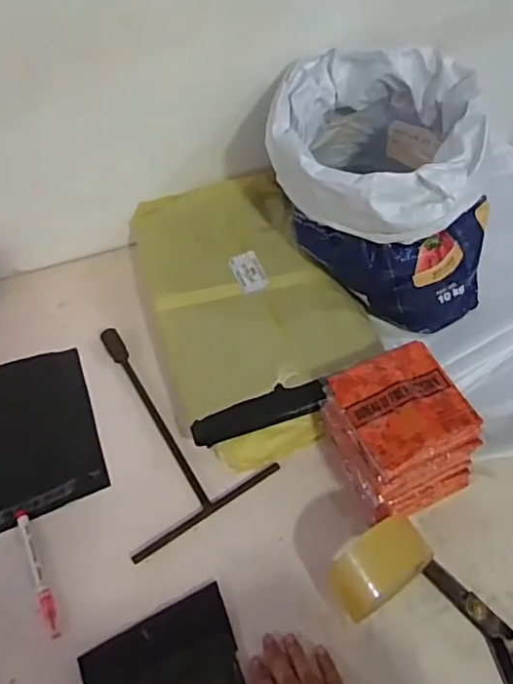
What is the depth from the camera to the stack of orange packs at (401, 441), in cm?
64.0
